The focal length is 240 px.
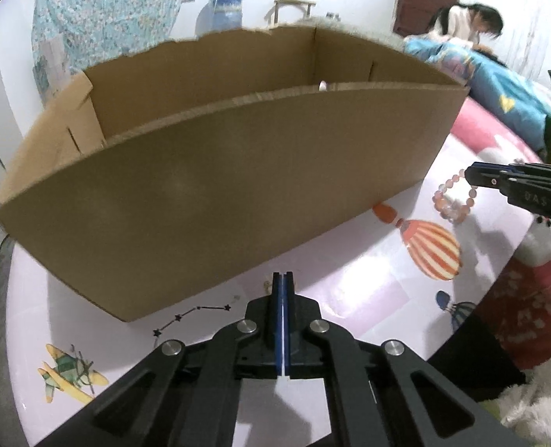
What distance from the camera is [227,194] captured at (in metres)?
0.089

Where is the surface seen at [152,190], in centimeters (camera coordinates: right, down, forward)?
(-4.0, -1.0, 6.9)

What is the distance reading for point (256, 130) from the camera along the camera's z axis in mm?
73

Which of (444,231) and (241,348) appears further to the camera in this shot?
(444,231)

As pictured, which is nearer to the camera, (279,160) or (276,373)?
(276,373)

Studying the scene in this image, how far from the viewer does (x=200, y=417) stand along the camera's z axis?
0.137 ft

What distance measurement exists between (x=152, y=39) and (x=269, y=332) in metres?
2.069

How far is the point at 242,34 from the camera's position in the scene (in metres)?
0.211

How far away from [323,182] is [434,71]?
17.1 centimetres

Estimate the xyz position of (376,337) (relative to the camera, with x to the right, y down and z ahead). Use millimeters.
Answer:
(62, 72, 128)

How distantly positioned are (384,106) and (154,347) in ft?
0.594

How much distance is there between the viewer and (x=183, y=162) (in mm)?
68

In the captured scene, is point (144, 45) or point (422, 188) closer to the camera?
point (422, 188)

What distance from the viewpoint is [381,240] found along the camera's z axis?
0.565 feet

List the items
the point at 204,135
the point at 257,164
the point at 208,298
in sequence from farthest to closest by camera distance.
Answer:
the point at 208,298 > the point at 257,164 > the point at 204,135

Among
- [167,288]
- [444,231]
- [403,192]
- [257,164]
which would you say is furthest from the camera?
[403,192]

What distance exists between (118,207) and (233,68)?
25.0 cm

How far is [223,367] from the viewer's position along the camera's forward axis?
61 millimetres

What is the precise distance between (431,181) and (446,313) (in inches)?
5.73

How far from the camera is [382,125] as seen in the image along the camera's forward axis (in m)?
0.104

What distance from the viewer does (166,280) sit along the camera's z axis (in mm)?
112

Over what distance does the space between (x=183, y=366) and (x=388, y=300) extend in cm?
13.1

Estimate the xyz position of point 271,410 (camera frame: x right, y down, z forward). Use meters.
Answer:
(-0.003, 0.102, 0.102)
